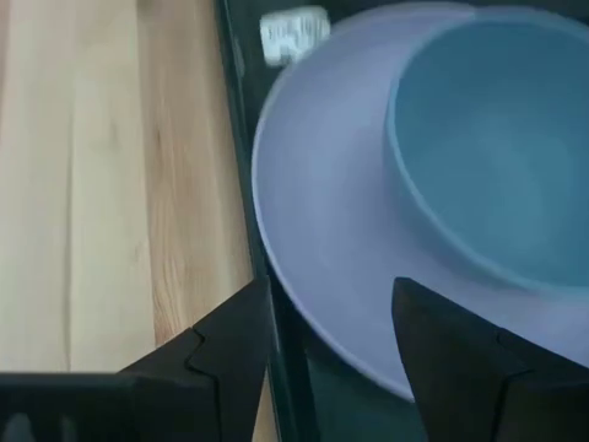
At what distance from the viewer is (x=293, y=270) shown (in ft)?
0.69

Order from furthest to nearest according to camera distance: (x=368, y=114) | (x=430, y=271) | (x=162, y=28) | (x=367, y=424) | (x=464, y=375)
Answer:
(x=162, y=28) → (x=368, y=114) → (x=430, y=271) → (x=367, y=424) → (x=464, y=375)

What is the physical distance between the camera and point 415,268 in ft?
0.76

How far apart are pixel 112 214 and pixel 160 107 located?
80 mm

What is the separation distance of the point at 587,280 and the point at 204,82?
0.822ft

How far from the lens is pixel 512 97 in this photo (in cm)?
24.0

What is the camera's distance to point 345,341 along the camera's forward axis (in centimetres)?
19.6

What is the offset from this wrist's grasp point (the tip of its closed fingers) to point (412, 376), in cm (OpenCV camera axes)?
(1.7, 1.7, -1.7)

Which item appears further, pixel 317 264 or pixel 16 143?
pixel 16 143

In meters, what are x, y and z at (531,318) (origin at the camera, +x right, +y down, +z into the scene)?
(0.135, 0.056, 0.225)

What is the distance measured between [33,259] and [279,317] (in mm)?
143

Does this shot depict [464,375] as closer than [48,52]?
Yes

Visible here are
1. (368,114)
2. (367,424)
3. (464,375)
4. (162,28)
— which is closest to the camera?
(464,375)

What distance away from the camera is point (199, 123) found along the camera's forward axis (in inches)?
10.40

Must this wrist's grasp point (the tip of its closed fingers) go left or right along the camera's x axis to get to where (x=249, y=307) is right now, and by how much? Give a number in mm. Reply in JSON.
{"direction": "left", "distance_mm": 20}

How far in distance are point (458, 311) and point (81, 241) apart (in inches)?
8.44

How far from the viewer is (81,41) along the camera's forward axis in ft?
0.92

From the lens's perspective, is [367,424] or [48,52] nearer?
[367,424]

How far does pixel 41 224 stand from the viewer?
23.0cm

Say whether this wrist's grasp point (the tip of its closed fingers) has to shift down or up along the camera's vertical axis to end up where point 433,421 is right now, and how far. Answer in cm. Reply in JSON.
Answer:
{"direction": "down", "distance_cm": 2.2}

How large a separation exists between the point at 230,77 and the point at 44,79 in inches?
4.95

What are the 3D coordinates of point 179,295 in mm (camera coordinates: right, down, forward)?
(-64, 42, 223)

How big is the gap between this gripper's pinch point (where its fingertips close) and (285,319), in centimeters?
10.9

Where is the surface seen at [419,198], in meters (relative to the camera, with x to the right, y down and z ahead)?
(0.051, -0.009, 0.164)

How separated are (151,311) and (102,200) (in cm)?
7.5

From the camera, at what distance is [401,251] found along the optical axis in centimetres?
23.6

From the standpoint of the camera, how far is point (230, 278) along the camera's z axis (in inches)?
9.02
